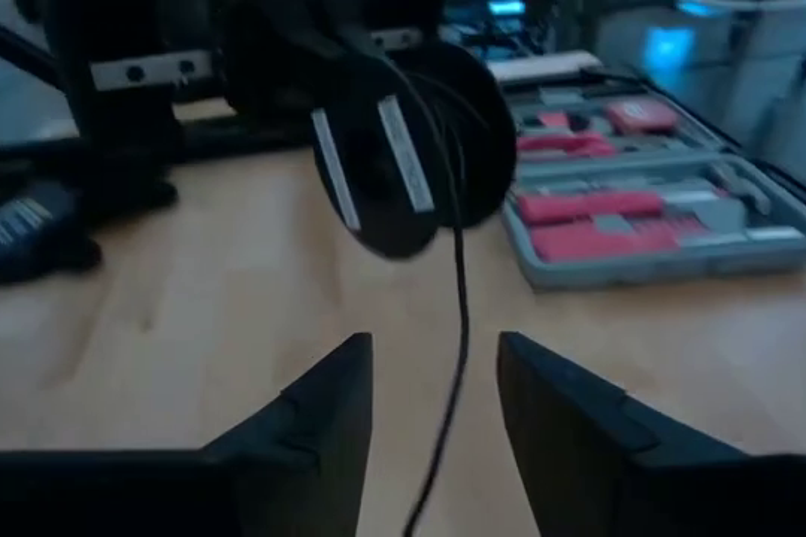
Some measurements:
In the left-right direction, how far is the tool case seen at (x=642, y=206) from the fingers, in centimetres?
17.8 cm to the right

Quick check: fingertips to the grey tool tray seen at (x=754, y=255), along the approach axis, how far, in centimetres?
20.1 cm

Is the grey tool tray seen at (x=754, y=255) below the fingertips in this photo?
no

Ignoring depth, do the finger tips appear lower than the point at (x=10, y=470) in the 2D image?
no

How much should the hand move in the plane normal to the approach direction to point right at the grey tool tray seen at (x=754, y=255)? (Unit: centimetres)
22.7 cm to the right and 4.6 cm down

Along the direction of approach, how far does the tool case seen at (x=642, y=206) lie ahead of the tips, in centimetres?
26.0 cm

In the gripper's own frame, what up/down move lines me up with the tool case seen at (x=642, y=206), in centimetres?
2.7 cm down

